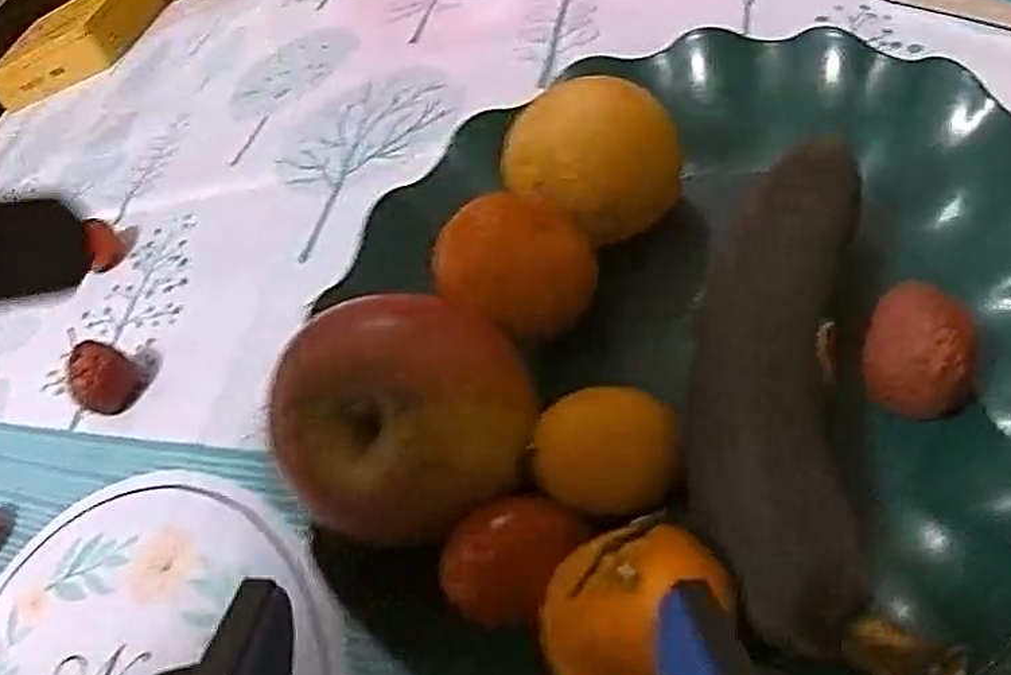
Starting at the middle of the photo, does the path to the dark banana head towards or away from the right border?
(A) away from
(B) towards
(B) towards
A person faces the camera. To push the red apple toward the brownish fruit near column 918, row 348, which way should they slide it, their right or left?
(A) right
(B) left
(B) left
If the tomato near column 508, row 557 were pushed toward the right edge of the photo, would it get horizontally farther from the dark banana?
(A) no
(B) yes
(A) no
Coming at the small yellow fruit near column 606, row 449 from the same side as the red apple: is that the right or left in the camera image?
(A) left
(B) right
(A) left
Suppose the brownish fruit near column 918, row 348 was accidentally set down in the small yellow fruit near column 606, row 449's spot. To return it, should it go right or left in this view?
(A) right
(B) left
(A) right
